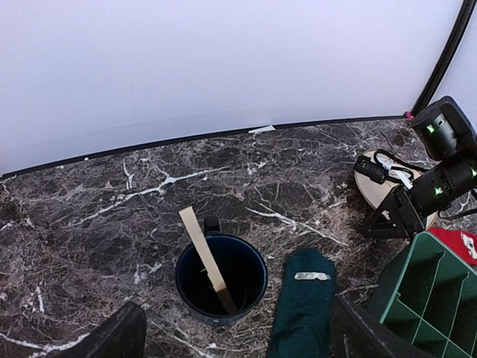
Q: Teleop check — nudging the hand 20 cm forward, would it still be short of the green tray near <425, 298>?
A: Nope.
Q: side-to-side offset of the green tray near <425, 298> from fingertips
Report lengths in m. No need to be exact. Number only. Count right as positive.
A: +0.25
